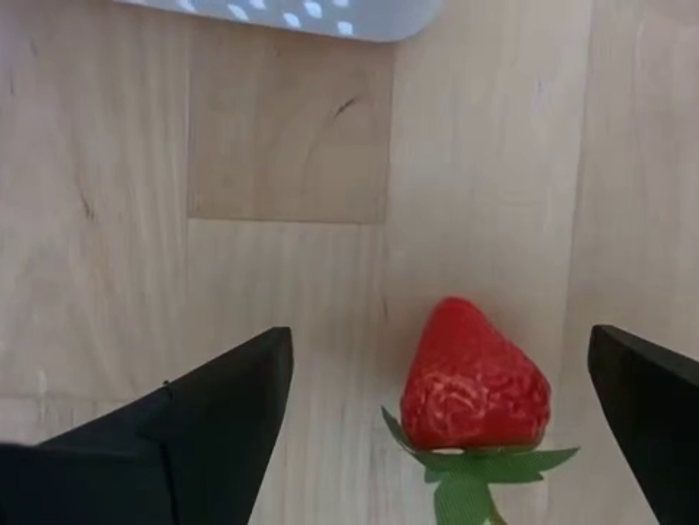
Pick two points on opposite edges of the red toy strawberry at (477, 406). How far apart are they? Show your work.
True size ≈ 3.1 cm
Edges: (422, 462), (527, 357)
Apparent size = sqrt((527 - 422)^2 + (462 - 357)^2) = 148 px
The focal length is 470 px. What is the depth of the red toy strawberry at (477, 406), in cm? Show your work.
Depth = focal length * true size / apparent size = 470 * 3.1 / 148 = 9.8 cm
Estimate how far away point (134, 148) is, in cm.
11.4
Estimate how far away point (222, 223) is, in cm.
11.7
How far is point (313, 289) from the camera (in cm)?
11.9
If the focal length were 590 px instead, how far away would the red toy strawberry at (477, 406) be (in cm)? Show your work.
Depth = focal length * true size / apparent size = 590 * 3.1 / 148 = 12.4 cm
